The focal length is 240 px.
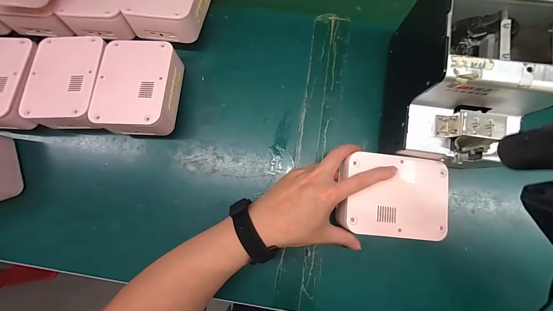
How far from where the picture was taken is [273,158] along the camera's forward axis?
359 millimetres

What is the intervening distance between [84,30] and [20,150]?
0.211m

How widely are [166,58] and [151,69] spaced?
0.081 feet

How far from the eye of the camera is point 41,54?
0.336 m

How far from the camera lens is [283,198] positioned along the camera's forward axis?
0.274m

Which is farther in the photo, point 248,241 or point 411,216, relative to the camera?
point 411,216

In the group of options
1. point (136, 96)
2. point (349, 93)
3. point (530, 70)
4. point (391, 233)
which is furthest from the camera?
point (349, 93)

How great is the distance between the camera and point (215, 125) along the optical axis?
37.1 cm

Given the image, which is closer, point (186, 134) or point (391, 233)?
point (391, 233)

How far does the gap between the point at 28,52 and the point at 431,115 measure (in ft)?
1.787

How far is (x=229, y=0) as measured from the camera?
0.401 meters

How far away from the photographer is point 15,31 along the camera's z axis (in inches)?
14.54

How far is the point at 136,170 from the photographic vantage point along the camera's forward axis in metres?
0.368

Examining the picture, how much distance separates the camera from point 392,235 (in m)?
0.287

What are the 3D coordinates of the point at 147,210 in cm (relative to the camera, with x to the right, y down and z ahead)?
(-19.7, 8.4, 36.9)

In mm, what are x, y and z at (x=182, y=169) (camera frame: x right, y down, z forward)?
(-142, 21, 364)

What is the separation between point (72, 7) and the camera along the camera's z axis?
0.333 meters

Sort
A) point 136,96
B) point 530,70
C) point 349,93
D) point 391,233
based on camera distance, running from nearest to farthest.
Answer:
point 530,70
point 391,233
point 136,96
point 349,93

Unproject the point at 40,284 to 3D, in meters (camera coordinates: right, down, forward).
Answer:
(-0.997, 0.543, 1.020)

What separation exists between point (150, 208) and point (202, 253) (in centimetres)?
15.1

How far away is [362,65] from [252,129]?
0.196 m

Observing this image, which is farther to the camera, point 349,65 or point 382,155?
point 349,65

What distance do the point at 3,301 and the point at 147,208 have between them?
3.885 ft
